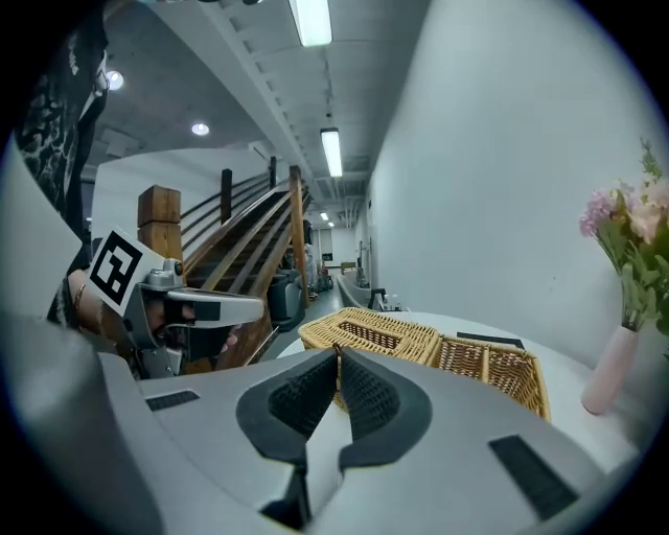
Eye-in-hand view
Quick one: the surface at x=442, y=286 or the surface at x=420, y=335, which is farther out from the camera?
surface at x=442, y=286
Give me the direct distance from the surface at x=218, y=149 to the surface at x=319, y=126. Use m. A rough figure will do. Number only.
2.2
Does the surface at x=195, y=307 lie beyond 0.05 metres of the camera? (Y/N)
Y
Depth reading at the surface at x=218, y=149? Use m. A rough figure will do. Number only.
2.3
